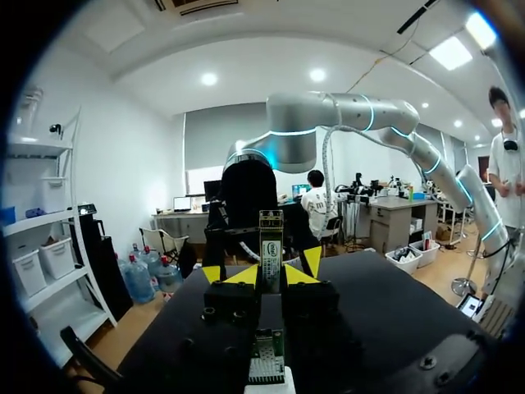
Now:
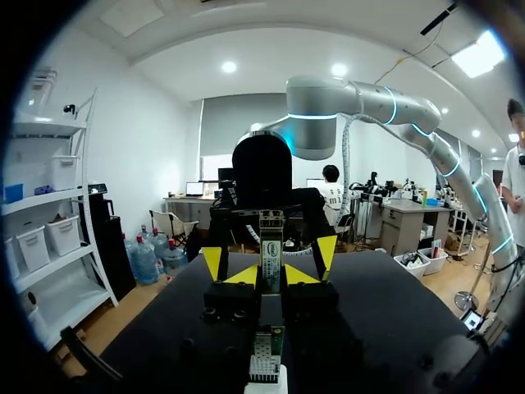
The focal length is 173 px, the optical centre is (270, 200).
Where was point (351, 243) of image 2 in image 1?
[342, 244]
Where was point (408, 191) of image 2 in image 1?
[393, 188]
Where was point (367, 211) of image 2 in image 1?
[355, 212]
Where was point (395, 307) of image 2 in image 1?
[389, 302]
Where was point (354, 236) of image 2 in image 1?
[344, 238]
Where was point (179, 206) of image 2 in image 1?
[168, 222]
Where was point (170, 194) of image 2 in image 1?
[158, 210]
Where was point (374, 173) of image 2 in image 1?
[358, 174]
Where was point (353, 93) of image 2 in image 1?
[330, 106]
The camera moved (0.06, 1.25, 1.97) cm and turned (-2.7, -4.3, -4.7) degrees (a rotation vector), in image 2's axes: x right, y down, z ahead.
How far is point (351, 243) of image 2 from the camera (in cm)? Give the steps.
In image 1: (342, 244)
Lens distortion: too large to triangulate
Depth by eye ≈ 240.5 cm
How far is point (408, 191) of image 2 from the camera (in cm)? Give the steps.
In image 1: (393, 188)
Lens distortion: too large to triangulate
Depth by eye ≈ 221.1 cm
